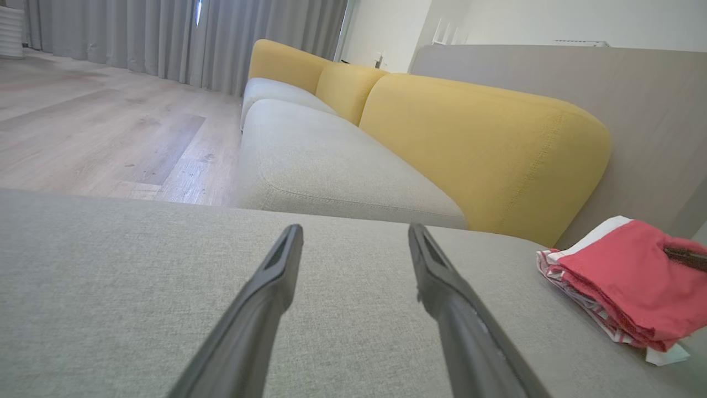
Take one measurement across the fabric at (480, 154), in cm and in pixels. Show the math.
Physical span ≈ 41.7 cm
Edge pixels: (467, 221), (495, 88)
Apparent span = √((495 - 467)² + (221 - 88)²) = 136 px
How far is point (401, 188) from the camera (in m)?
0.67
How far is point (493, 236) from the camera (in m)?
0.54
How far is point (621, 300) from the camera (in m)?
0.32
